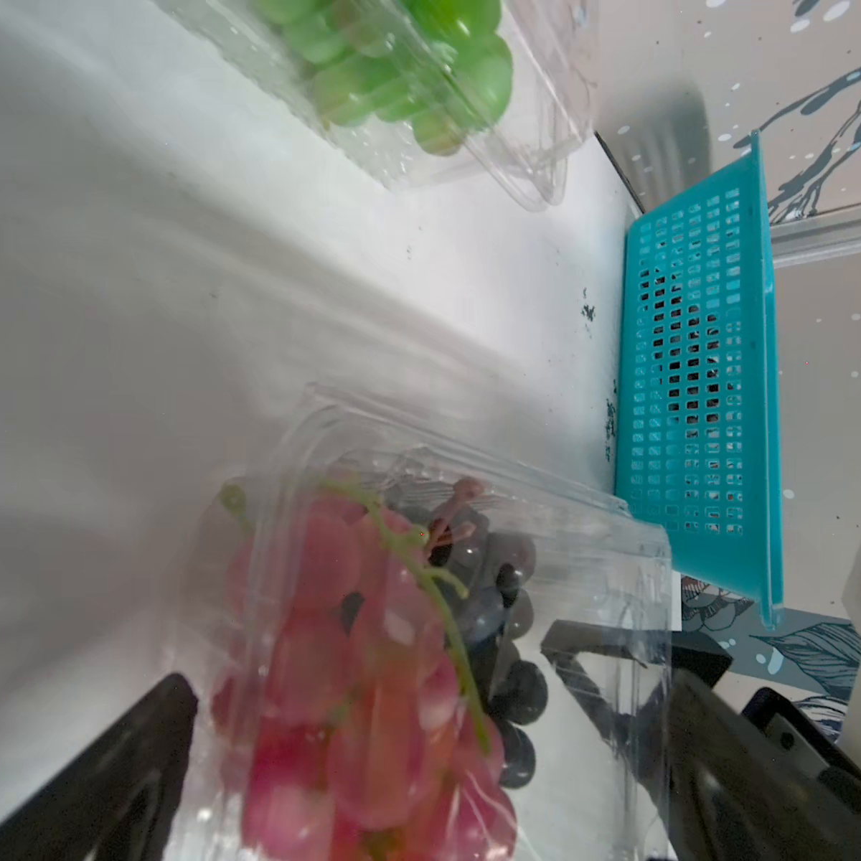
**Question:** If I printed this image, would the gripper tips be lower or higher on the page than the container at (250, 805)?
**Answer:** higher

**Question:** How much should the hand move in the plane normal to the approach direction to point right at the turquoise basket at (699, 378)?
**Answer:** 8.0 inches right / 1.9 inches down

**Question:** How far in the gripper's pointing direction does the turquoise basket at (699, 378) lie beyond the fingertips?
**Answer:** 10.8 inches

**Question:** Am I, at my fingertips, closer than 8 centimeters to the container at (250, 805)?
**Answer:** yes

